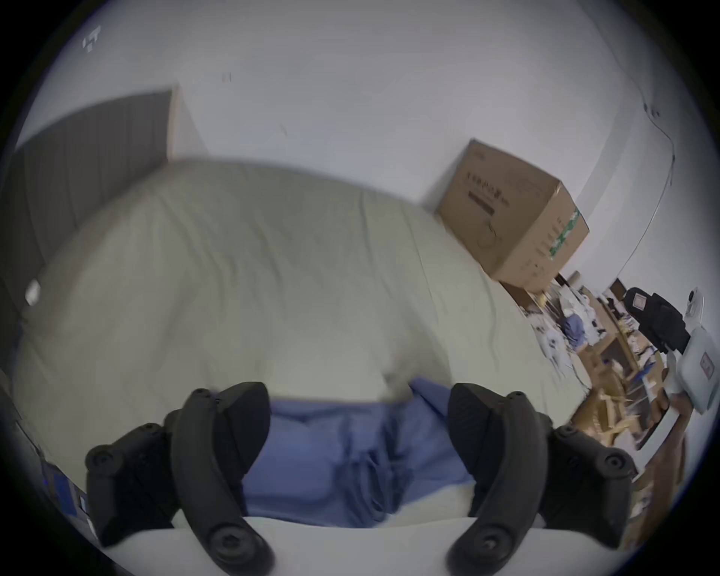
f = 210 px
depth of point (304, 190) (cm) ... 70
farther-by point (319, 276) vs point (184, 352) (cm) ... 20
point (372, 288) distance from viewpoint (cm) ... 45
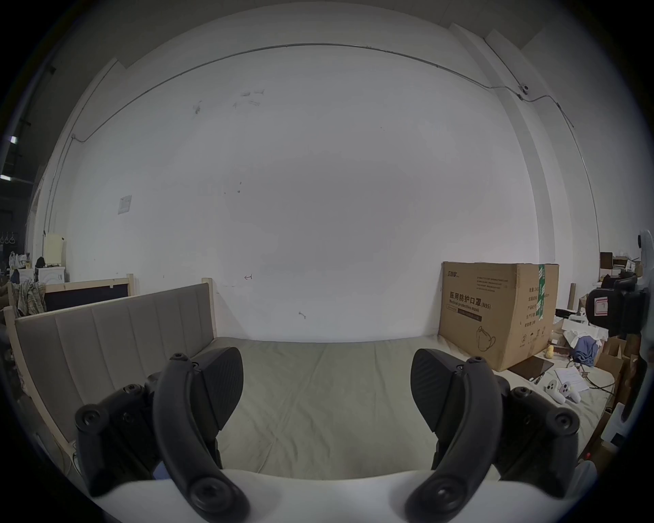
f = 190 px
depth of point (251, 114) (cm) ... 111
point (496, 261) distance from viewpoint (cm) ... 115
